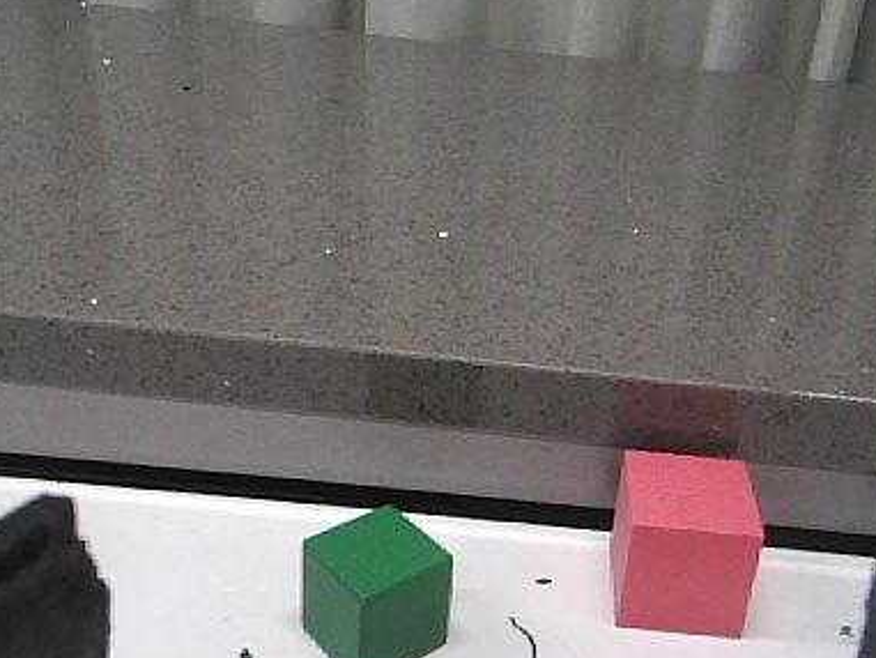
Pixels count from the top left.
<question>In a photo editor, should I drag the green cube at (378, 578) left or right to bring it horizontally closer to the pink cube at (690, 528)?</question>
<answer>Right.</answer>
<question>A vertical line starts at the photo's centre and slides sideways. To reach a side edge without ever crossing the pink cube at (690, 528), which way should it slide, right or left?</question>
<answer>Left.</answer>
